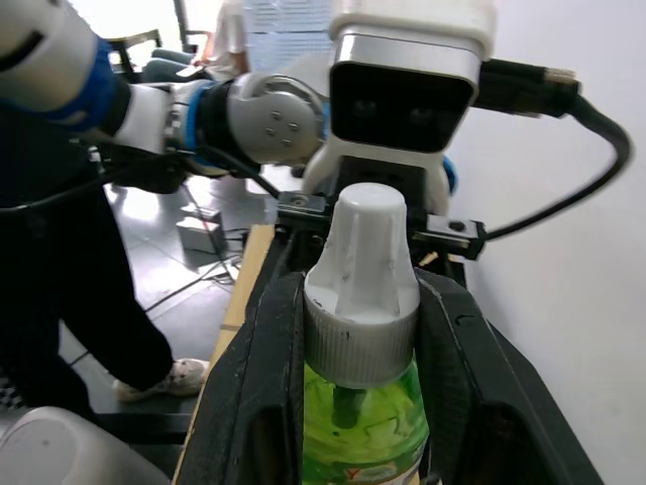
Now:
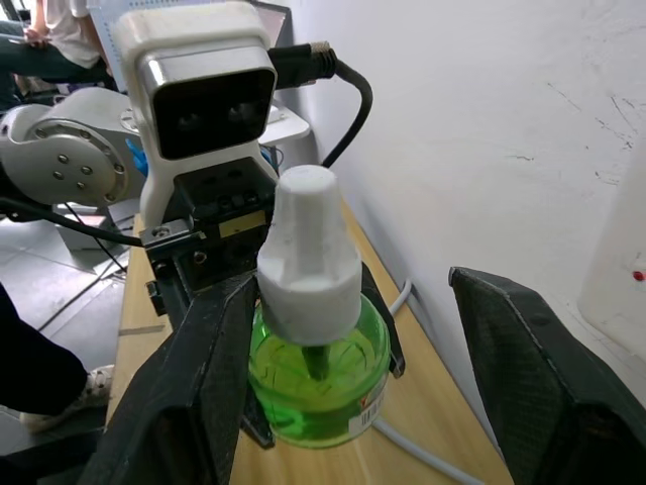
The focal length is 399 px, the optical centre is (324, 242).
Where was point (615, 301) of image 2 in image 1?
out of view
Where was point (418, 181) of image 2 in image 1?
[534, 241]
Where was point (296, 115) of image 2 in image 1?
hidden
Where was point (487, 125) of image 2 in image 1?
[626, 194]
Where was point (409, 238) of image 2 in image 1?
[513, 298]
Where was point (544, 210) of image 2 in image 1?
out of view
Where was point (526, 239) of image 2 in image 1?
out of view
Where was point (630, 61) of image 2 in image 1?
out of view
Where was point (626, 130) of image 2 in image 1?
out of view
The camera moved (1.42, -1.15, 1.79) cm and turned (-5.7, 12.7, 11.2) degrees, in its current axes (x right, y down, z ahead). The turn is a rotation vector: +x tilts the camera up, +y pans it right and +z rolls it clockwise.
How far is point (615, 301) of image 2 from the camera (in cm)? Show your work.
Same point in image 1: out of view, so can't triangulate
Depth ≈ 15.8 cm
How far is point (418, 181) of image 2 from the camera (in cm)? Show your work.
Same point in image 1: (534, 241)
Lens distortion: small
Without the rotation = (534, 241) rotated by (5.7, -12.7, -11.2) degrees = (426, 173)
Shift in x = 426 - 418 = 8 px, too small to triangulate
Depth ≈ 40.0 cm
